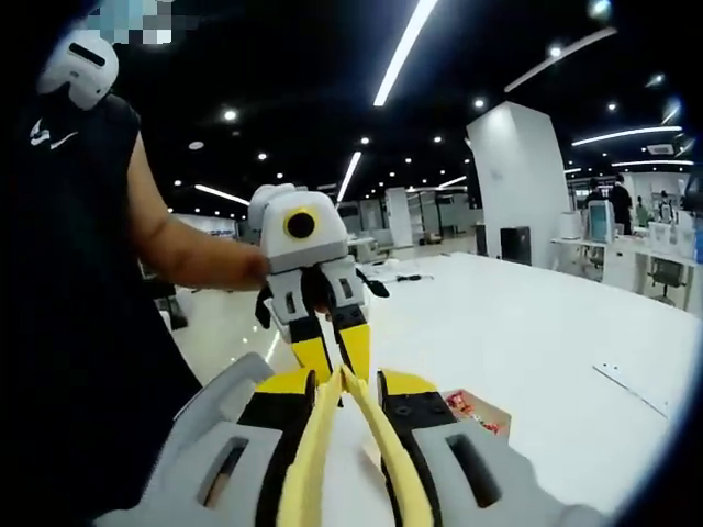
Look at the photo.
From where this photo was taken, how far away is the point at (380, 250)? No need to be exact. Reply in plain English.
The depth of the point at (380, 250) is 5.9 meters.

So is the point at (192, 331) further from the camera than 5 meters, would you say?
no

Compute the depth of the point at (502, 343) in camera coordinates. No need to be exact. Reply in plain English.
The camera depth at the point at (502, 343) is 0.5 meters.

What's the as-the-crow-flies distance from the point at (502, 343) to the point at (398, 242)? No need to be exact. Reply in plain English.
The segment joining the point at (502, 343) and the point at (398, 242) has a length of 5.4 meters.

